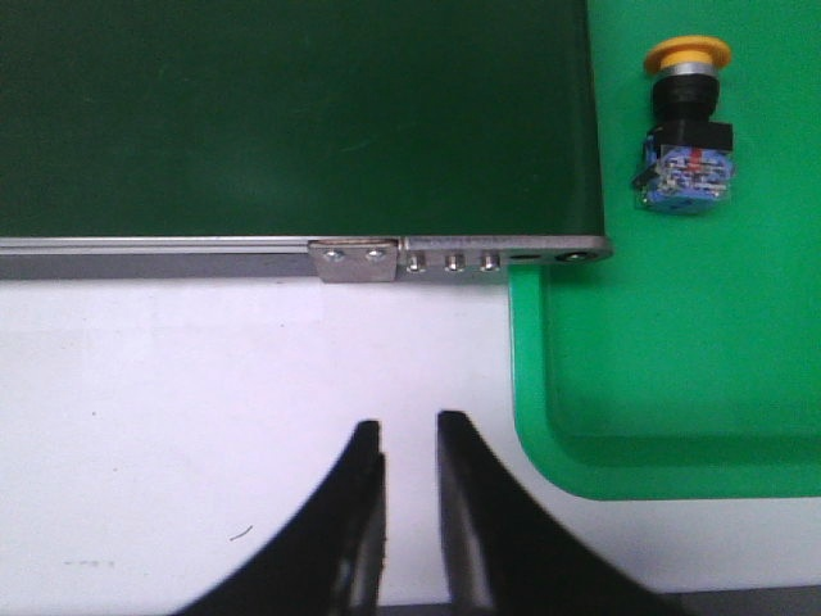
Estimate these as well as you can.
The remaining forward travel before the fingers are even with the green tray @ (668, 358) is 170 mm.
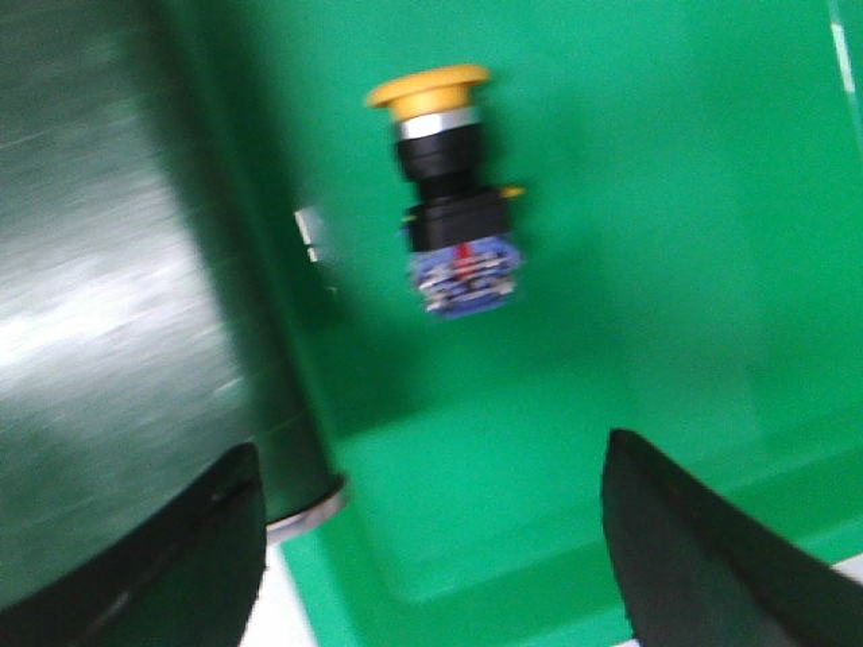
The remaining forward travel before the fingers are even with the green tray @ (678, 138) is 153 mm.
